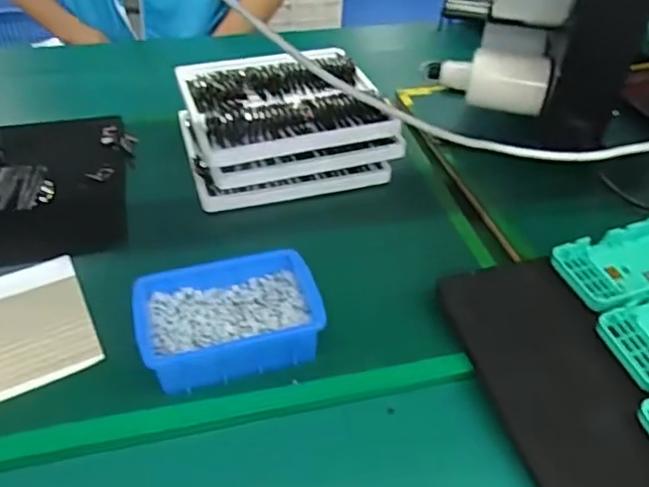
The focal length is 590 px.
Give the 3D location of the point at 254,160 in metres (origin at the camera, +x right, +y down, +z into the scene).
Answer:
(-0.077, -0.091, 0.650)

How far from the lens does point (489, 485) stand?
454 mm

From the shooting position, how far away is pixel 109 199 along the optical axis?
26.34 inches

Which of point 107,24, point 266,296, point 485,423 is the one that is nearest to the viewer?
point 485,423

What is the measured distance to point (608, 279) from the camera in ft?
1.859

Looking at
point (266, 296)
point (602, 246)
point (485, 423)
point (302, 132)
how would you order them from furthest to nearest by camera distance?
point (302, 132), point (602, 246), point (266, 296), point (485, 423)

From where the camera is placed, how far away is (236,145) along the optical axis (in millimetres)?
638

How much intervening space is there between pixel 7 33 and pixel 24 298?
185.8cm

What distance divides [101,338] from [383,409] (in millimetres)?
254

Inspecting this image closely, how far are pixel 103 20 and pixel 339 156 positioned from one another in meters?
0.692

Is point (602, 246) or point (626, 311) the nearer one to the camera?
point (626, 311)

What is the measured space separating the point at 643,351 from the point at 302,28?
5.246ft

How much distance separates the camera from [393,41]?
1840mm

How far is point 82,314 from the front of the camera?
1.808 feet

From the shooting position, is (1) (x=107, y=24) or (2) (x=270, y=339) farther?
(1) (x=107, y=24)

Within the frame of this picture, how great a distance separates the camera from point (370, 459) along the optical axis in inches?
18.86

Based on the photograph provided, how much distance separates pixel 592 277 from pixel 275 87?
419 mm

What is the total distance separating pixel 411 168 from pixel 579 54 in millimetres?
227

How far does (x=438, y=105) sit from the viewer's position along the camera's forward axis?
85.5 centimetres

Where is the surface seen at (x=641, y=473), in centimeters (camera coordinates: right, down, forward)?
(24.1, 17.5, 44.8)

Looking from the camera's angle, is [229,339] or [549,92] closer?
[229,339]

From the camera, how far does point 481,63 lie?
0.735 m

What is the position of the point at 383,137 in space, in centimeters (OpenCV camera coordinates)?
(6.9, -12.3, 68.4)
